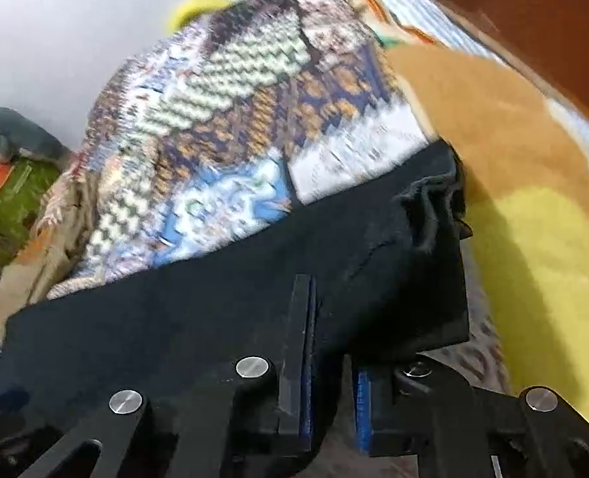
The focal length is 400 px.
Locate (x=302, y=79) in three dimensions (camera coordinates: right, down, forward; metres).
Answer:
(0.007, -0.162, 0.390)

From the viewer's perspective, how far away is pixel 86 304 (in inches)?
11.72

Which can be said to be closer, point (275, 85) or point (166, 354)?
point (166, 354)

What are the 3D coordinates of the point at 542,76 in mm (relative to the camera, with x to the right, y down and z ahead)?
(313, -199, 410)

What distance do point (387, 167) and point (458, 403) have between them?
0.197 metres

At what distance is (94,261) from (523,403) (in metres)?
0.444

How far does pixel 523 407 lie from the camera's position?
2.45 inches

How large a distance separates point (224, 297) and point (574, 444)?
200mm

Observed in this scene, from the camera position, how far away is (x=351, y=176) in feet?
0.840

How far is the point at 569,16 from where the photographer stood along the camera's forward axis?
2.931 feet

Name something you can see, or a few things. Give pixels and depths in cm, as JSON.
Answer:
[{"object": "black pants", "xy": [220, 314], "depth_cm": 22.3}]

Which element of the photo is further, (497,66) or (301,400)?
(497,66)

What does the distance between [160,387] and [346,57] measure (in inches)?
12.62

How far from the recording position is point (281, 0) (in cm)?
54.1

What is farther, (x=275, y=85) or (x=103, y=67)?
(x=103, y=67)

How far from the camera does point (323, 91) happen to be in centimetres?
33.4

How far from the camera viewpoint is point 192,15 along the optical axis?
1357 millimetres

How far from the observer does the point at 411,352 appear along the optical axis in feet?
0.275
